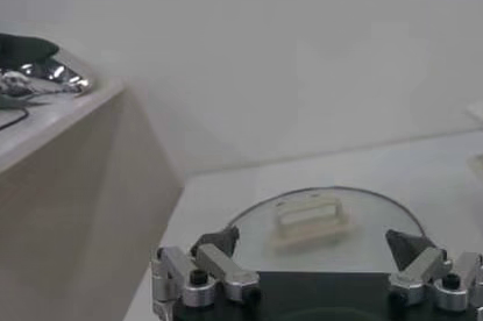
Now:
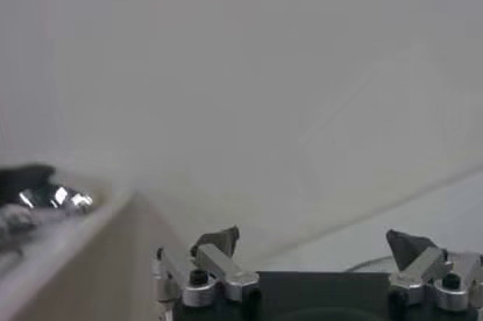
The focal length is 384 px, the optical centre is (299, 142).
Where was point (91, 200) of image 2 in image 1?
[87, 83]
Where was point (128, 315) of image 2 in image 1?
[97, 191]
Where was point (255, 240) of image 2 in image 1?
[221, 153]
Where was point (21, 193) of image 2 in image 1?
[25, 65]
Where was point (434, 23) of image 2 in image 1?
[418, 6]
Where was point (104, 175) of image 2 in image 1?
[100, 64]
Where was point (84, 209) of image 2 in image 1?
[79, 89]
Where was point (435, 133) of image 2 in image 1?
[394, 99]
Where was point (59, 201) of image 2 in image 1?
[59, 77]
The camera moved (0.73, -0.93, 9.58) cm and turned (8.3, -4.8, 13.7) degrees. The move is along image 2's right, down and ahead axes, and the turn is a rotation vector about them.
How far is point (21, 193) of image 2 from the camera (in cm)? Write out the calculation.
In image 1: (25, 65)
Lens distortion: small
Corrected for the turn = (25, 65) rotated by (-8.3, 4.8, -13.7) degrees = (69, 183)
Shift in x = 69 − 21 = 48 px
Pixels from centre = 69 − 299 = -230 px
Depth = (focal length × move right − pixels from centre × move ahead) ÷ shift = (384 × 0.73 − (-230) × 9.58) ÷ 48 = (280.32 − (-2203.4)) ÷ 48 = 2483.72 ÷ 48 = 51.7 cm
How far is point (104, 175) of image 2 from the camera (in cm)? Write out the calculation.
In image 1: (100, 64)
Lens distortion: small
Corrected for the turn = (100, 64) rotated by (-8.3, 4.8, -13.7) degrees = (135, 165)
Shift in x = 135 − 104 = 31 px
Pixels from centre = 135 − 299 = -164 px
Depth = (focal length × move right − pixels from centre × move ahead) ÷ shift = (384 × 0.73 − (-164) × 9.58) ÷ 31 = (280.32 − (-1571.12)) ÷ 31 = 1851.44 ÷ 31 = 59.7 cm
